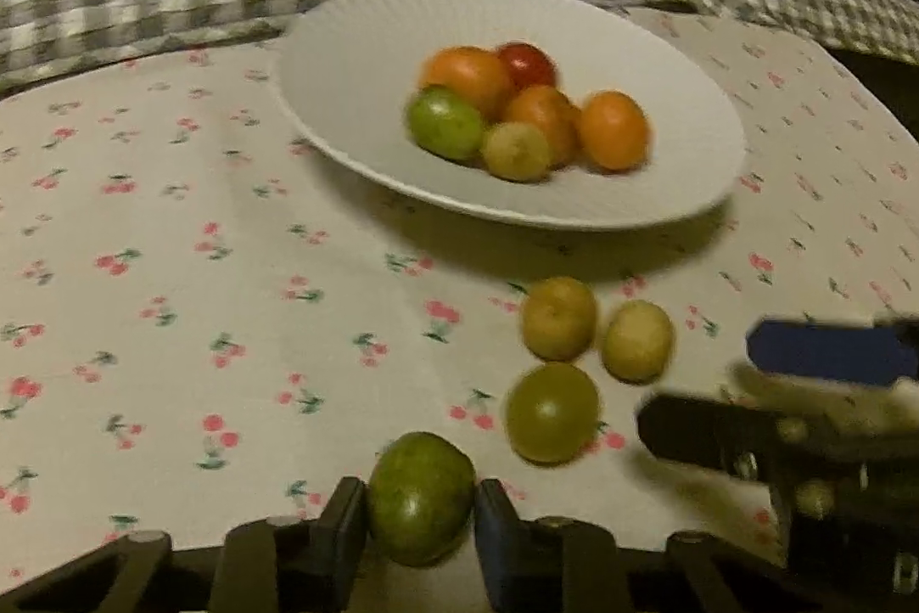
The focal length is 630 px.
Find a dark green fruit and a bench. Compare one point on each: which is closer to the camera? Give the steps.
Dark green fruit: pixel (420, 498), depth: about 14.7 cm
Bench: pixel (5, 283), depth: about 21.5 cm
Comparison: 14.7 < 21.5
Closer to the camera: dark green fruit
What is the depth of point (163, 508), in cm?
17.2
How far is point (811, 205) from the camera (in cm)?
29.0
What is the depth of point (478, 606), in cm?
16.2
